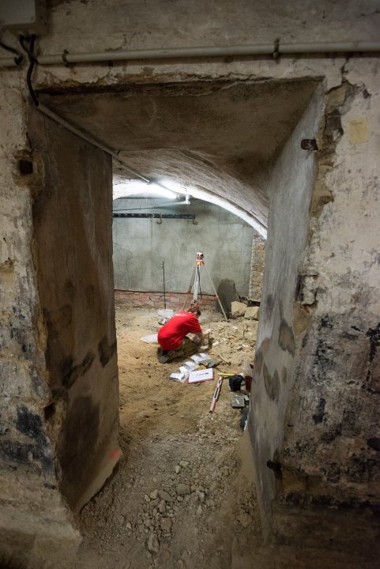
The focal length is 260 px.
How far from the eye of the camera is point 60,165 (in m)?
1.40

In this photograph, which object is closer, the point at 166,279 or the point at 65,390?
the point at 65,390

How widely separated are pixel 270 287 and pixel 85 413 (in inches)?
61.6

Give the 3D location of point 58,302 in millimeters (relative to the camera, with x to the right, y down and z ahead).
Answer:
(-744, 100, 1440)

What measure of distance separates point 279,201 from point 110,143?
3.93 ft

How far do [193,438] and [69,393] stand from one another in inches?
56.9

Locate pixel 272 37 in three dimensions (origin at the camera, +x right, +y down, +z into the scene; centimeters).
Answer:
(32, -97, 100)

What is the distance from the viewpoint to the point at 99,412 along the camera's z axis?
78.5 inches

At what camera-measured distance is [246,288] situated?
698 cm

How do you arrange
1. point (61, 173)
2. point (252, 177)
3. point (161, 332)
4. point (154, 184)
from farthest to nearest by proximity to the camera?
point (161, 332) → point (154, 184) → point (252, 177) → point (61, 173)

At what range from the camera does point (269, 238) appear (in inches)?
77.9

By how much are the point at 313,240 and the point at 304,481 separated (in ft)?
4.10

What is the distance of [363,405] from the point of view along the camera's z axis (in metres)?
1.22

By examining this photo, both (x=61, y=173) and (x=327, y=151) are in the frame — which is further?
(x=61, y=173)

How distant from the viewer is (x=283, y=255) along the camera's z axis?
1485 mm

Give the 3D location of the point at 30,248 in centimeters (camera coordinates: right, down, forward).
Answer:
(-77, -17, 123)

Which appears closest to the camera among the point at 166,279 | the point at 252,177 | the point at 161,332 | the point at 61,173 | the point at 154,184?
the point at 61,173

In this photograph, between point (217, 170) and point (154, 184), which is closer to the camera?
point (217, 170)

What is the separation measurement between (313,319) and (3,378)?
5.32 feet

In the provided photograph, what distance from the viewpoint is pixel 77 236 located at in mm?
1607

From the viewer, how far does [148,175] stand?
306 centimetres

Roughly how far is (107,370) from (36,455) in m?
0.75

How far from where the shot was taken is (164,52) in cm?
101
